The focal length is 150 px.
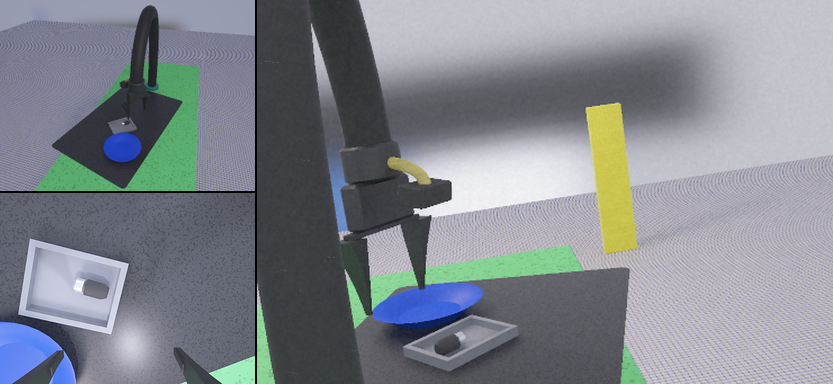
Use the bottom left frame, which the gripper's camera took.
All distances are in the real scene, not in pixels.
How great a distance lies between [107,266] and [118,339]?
103 mm

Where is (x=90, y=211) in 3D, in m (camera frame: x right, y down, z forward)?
(-0.045, -0.094, 0.189)

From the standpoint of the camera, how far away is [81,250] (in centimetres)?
19.6

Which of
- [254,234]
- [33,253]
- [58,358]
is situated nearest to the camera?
[58,358]

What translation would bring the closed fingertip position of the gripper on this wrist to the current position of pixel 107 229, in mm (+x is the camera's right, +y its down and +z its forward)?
(-18, -129, 60)

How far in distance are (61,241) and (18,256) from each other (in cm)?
5.7

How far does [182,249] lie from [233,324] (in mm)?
131

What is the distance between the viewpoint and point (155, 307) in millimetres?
212

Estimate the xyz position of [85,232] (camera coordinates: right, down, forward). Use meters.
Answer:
(-0.052, -0.070, 0.193)

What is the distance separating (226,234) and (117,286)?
0.16m

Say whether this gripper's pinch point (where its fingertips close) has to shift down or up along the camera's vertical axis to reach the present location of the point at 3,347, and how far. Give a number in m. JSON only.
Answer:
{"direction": "down", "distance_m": 0.024}

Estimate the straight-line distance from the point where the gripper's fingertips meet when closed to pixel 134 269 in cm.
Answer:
10.7

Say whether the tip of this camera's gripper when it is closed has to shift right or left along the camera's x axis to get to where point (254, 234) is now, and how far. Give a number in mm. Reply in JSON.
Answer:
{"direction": "right", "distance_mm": 173}

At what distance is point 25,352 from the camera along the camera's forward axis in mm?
209

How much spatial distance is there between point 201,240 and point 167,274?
6.1cm

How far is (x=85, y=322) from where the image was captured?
0.20m

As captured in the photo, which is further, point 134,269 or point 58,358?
point 134,269

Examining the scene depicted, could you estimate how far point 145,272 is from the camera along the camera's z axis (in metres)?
0.20

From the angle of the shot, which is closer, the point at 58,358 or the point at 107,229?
the point at 58,358

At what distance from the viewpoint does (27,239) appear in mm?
191

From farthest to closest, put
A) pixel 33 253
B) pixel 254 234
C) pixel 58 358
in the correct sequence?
pixel 254 234, pixel 33 253, pixel 58 358

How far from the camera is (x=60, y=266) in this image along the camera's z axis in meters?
0.20

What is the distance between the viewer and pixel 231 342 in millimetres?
226

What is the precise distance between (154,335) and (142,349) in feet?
0.09

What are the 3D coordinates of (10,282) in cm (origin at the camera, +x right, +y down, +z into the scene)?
(-15.0, -0.8, 19.8)

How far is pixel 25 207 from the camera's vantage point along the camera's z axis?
0.608 ft
